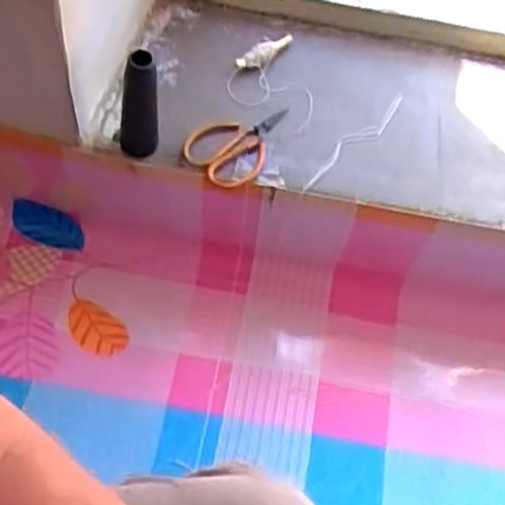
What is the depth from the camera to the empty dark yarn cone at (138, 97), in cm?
75.2
